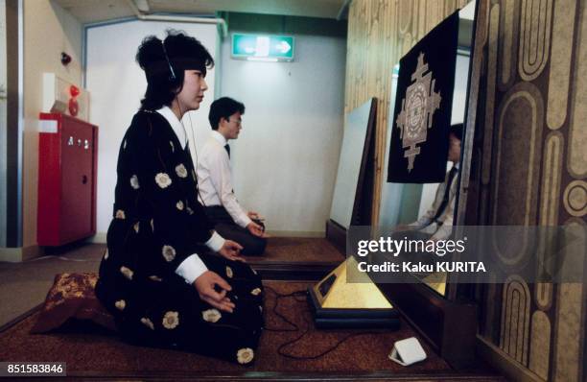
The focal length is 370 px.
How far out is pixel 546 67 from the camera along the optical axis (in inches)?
39.8

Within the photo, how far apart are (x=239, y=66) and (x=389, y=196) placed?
9.51ft

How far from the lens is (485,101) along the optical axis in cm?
124

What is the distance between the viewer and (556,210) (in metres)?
0.96

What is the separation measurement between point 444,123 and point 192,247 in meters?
1.01

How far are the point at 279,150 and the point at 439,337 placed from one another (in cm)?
342

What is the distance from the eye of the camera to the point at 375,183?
8.25ft

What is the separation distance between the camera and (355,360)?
1228mm

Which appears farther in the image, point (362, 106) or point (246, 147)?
point (246, 147)

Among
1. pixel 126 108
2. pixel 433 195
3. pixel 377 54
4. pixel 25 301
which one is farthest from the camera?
pixel 126 108

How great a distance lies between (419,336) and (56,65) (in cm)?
368

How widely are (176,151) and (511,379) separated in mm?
1256

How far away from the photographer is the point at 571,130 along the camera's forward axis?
36.4 inches

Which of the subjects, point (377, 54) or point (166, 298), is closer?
point (166, 298)

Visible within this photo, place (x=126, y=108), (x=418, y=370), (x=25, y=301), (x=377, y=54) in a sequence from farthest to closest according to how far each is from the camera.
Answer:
(x=126, y=108)
(x=377, y=54)
(x=25, y=301)
(x=418, y=370)

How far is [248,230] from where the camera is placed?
2453mm

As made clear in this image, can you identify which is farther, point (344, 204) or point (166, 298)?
point (344, 204)

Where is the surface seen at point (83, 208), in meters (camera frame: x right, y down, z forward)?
(-2.05, 0.17, 3.63)

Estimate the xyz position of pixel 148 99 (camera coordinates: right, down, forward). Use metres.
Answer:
(-0.52, -0.33, 1.33)

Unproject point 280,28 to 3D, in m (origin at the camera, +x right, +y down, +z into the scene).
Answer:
(-0.15, -1.90, 4.35)

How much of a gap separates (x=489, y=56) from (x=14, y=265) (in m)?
3.39

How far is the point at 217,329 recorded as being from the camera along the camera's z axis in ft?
3.82

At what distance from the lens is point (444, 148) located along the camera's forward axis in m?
1.40
